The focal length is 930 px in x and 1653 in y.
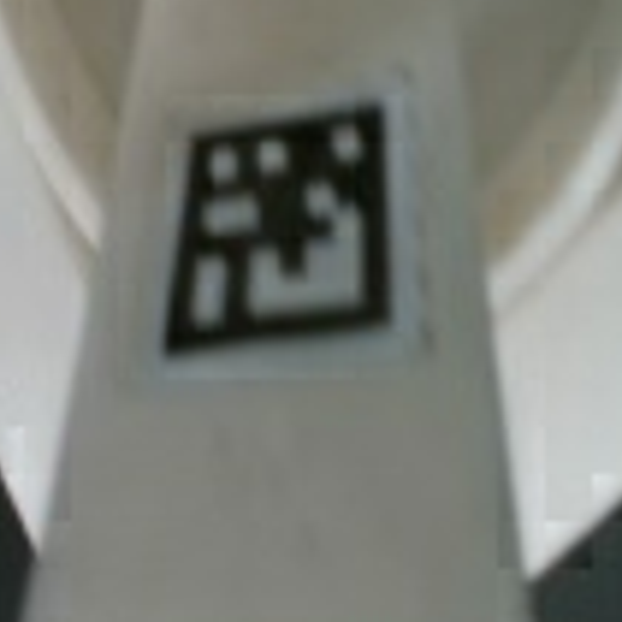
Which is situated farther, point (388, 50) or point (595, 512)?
point (595, 512)

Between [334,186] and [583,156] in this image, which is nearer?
[334,186]

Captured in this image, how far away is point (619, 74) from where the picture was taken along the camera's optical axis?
4.68 inches

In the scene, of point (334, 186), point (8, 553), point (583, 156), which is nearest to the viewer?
point (334, 186)

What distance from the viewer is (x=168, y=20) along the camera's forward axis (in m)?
0.108

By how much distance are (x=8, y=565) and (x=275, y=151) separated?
98mm

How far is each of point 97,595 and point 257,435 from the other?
14mm

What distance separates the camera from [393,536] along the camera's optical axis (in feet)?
0.214

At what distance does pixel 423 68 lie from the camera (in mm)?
94

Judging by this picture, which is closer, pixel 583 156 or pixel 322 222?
pixel 322 222

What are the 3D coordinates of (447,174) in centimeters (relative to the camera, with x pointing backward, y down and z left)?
(-8.5, -0.7, -1.2)

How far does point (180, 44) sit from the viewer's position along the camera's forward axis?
0.344 feet

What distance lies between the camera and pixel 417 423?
0.070 m

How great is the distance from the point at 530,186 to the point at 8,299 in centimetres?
7.1

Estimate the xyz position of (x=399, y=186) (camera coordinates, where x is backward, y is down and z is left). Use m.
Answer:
(-0.085, -0.006, -0.008)

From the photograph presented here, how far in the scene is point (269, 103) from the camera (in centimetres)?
9.6

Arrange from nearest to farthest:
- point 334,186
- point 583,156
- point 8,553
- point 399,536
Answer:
point 399,536 → point 334,186 → point 583,156 → point 8,553

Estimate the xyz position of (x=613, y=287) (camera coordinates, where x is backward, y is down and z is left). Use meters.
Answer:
(-0.121, -0.002, -0.038)

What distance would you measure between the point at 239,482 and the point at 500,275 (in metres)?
0.061

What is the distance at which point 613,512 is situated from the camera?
16.0 cm

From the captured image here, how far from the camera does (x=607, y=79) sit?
121 millimetres

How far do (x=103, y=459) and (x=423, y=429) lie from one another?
0.082 ft
